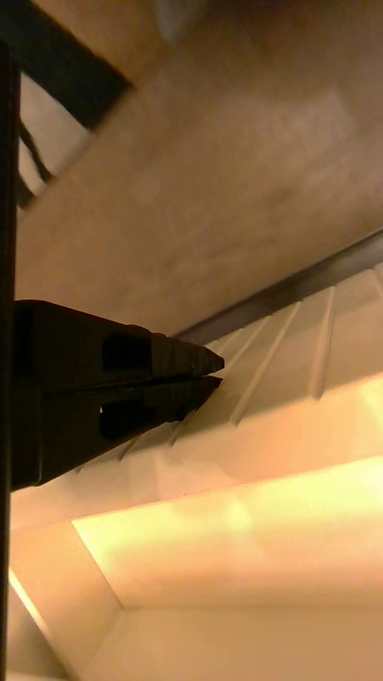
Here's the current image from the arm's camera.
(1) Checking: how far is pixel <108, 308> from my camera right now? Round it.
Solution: 59 centimetres
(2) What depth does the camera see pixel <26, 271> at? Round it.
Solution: 63 centimetres
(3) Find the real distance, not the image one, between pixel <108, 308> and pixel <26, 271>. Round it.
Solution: 18 centimetres
